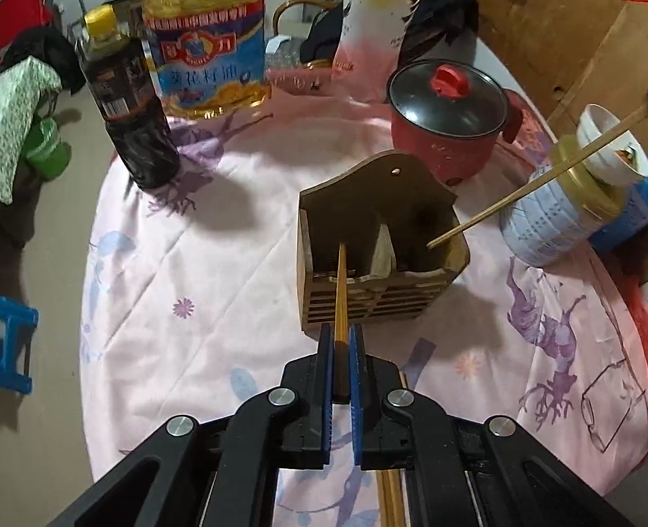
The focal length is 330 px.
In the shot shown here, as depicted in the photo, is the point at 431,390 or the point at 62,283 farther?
the point at 62,283

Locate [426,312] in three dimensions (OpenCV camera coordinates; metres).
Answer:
(0.126, 0.062, 0.387)

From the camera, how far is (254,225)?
41.4cm

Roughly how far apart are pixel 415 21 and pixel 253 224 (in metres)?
0.726

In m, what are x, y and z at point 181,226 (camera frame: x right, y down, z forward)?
(-0.190, -0.048, 0.403)

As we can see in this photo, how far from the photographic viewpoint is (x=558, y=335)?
1.261ft

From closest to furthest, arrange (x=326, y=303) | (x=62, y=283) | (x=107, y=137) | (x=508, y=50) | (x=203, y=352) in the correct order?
(x=326, y=303)
(x=203, y=352)
(x=508, y=50)
(x=62, y=283)
(x=107, y=137)

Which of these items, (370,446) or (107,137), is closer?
(370,446)

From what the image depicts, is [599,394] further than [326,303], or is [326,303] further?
[599,394]

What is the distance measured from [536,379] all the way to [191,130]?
0.615 metres

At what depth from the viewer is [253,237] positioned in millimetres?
407

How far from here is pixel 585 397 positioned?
1.127 feet

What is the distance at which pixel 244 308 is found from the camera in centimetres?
37.0

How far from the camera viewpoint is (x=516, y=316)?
15.56 inches

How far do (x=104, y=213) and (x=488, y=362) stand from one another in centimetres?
56.5

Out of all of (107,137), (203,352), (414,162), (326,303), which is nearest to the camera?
(414,162)

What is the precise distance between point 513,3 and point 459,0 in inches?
6.53

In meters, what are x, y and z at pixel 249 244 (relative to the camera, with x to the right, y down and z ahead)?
(-0.094, -0.023, 0.402)

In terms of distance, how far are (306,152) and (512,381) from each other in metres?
0.434

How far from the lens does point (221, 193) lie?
0.427 meters

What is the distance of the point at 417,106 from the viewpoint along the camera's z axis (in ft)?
1.189

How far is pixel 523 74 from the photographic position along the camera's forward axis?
2.106 feet

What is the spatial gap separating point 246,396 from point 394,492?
19.8 centimetres
